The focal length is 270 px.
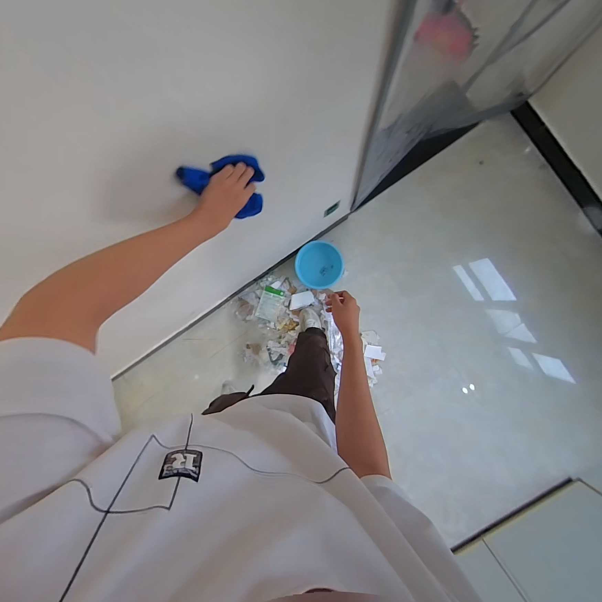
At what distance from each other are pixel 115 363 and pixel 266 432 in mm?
1333

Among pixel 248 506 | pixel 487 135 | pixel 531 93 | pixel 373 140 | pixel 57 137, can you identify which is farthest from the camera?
pixel 487 135

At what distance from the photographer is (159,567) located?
0.580 feet

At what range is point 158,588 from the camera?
0.169 m

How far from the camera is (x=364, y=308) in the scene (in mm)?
1455

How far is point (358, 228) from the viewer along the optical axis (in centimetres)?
145.8

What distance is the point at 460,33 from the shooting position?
1.208 m

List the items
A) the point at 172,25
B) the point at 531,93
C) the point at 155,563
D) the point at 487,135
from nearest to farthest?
the point at 155,563
the point at 172,25
the point at 531,93
the point at 487,135

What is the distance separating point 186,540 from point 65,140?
1.456ft

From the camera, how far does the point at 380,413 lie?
1717 millimetres

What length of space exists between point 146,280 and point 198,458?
23.8 centimetres

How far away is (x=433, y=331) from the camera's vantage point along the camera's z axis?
1650 mm

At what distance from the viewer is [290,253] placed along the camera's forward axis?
4.627ft

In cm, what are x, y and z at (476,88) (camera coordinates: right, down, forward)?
(79.9, -97.0, 121.5)

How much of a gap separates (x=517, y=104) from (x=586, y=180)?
0.521 metres

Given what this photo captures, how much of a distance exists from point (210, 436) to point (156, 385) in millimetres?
1409

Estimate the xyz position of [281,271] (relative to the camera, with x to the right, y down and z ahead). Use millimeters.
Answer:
(-107, -167, 1496)

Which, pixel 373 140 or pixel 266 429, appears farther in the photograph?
pixel 373 140

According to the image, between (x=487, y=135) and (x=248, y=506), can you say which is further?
(x=487, y=135)

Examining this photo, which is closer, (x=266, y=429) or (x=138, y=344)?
(x=266, y=429)

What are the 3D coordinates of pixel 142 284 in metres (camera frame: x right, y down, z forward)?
(-0.217, -0.023, 0.364)

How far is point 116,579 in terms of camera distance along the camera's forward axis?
162 mm

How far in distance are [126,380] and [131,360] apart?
0.506 ft
